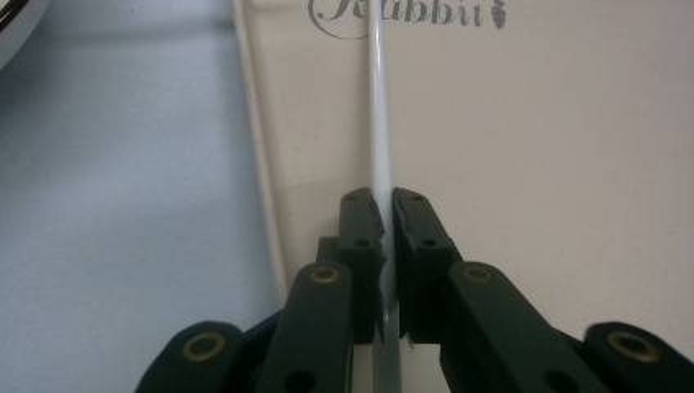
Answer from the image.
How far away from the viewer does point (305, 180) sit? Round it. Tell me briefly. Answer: Roughly 12 cm from the viewpoint.
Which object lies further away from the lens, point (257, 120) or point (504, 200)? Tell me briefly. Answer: Probably point (504, 200).
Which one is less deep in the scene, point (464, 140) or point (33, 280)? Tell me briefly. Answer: Looks like point (33, 280).
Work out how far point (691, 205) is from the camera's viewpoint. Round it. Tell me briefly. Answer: I'd estimate 17 cm.
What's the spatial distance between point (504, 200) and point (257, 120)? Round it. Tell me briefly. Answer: I'd say 10 cm.
